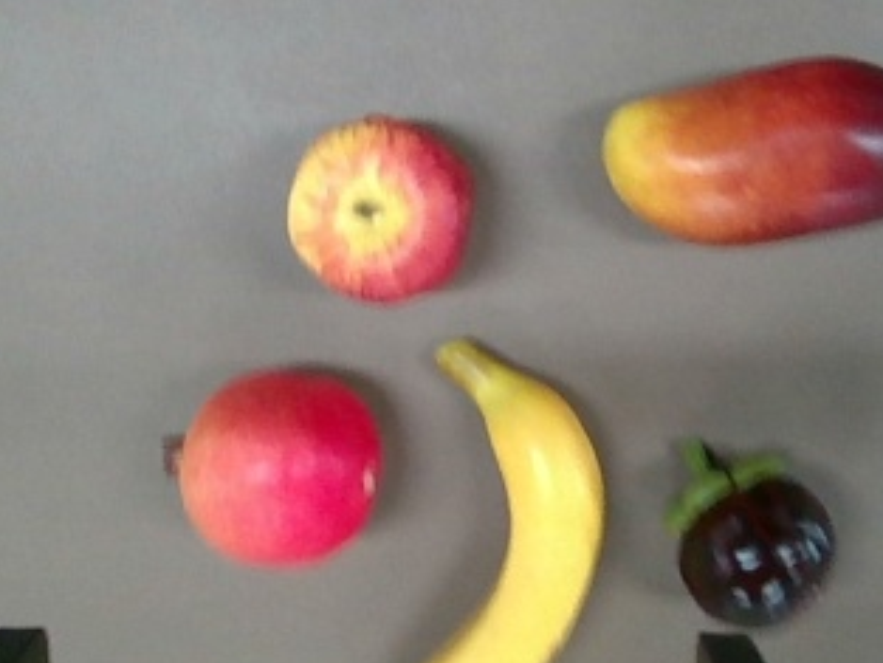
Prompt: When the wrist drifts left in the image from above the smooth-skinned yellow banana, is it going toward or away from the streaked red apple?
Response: toward

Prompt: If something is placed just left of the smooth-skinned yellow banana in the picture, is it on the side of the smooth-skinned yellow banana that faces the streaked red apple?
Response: yes

